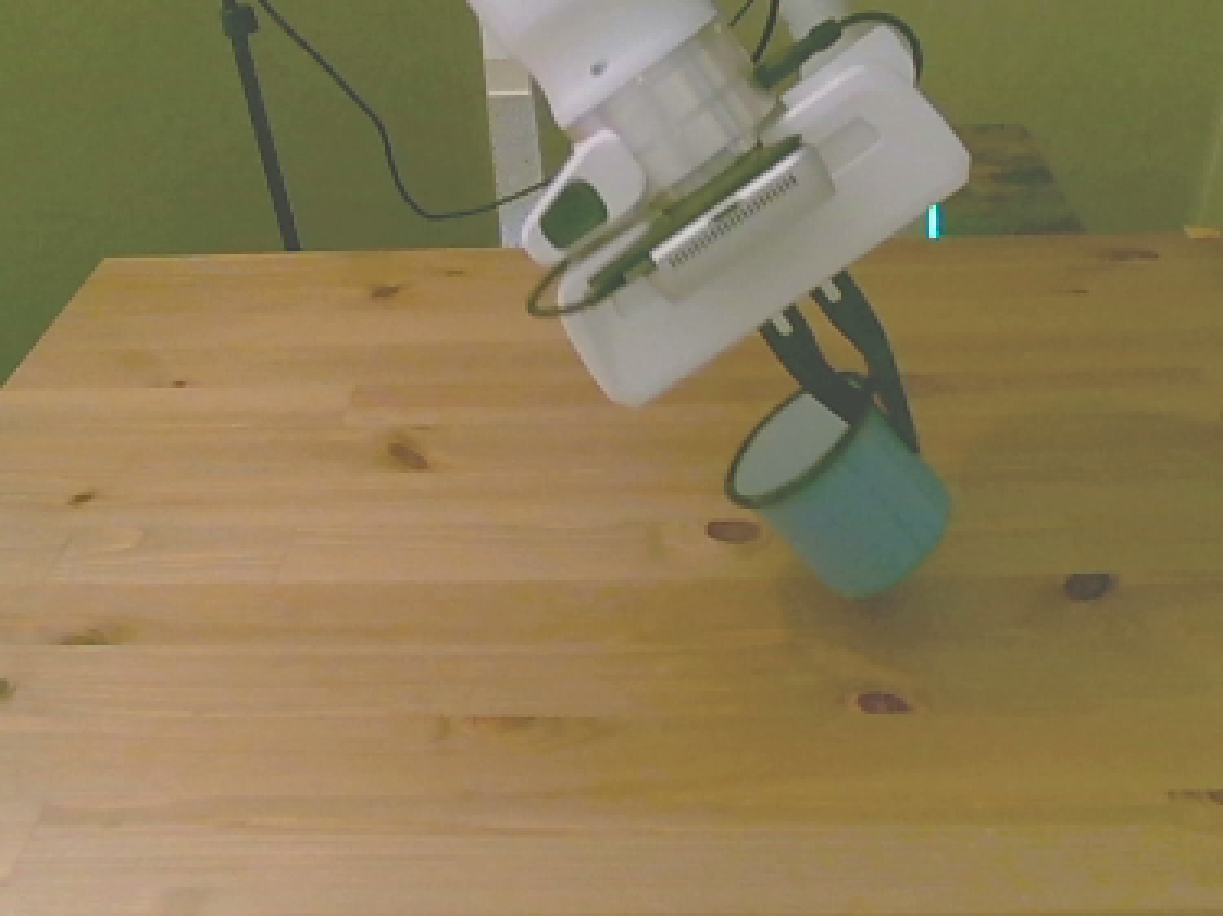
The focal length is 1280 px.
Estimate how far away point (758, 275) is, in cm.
58.1
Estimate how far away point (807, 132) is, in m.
0.563
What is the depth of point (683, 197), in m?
0.561
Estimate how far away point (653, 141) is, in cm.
53.9
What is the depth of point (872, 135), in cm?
56.6
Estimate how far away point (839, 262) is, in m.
0.580
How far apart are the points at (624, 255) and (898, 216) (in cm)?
12.4
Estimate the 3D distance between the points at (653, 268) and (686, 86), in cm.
8.9
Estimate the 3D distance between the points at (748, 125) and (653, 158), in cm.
4.3
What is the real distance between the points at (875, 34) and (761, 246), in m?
0.106
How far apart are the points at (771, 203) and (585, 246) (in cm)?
8.6
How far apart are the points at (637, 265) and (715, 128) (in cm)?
7.6
